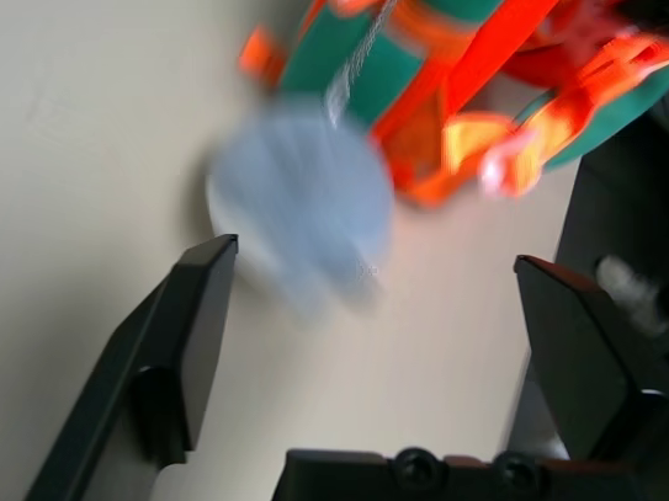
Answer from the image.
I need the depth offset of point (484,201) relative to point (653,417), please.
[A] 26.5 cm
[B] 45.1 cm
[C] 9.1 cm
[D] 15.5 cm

A

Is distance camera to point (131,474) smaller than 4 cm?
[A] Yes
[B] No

B

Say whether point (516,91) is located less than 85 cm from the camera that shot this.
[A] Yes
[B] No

A

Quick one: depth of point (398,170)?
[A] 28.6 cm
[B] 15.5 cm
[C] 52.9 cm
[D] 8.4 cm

A

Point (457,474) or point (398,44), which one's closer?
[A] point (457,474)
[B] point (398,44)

A

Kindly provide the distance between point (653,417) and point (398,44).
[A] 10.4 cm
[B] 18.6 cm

B

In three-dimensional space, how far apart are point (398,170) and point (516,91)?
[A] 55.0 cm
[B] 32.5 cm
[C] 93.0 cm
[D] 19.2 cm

D

